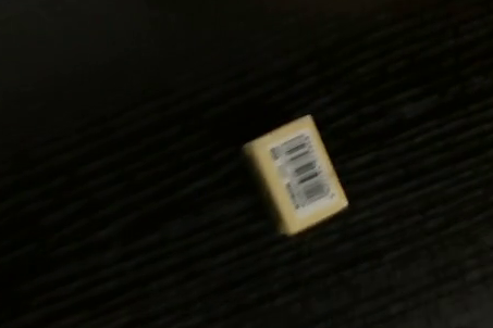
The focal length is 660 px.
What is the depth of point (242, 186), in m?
0.21
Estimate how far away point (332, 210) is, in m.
0.21
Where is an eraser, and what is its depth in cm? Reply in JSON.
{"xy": [296, 174], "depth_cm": 20.5}
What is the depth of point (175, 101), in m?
0.20
